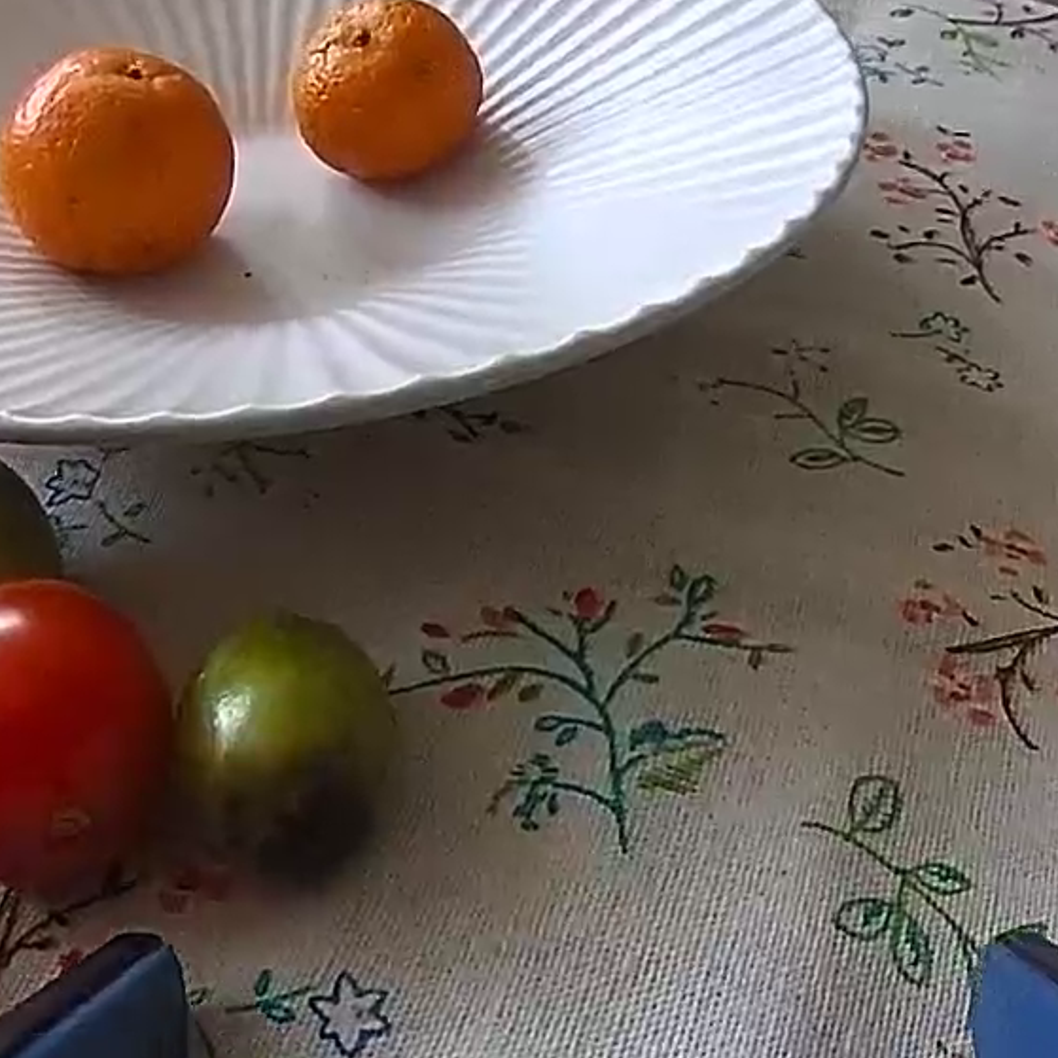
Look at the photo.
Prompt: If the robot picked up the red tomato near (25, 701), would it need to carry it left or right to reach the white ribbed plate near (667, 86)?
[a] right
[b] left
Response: a

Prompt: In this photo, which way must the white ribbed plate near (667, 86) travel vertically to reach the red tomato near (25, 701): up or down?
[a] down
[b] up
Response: a

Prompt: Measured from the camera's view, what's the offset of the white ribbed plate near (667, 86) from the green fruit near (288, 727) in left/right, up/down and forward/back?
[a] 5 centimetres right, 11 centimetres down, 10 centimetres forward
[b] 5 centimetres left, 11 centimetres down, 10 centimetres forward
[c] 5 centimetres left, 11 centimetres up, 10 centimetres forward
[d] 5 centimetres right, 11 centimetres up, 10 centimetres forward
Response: d

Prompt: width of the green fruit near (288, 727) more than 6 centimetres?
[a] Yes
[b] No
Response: b

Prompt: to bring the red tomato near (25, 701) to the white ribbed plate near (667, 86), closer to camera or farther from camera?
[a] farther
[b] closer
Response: a

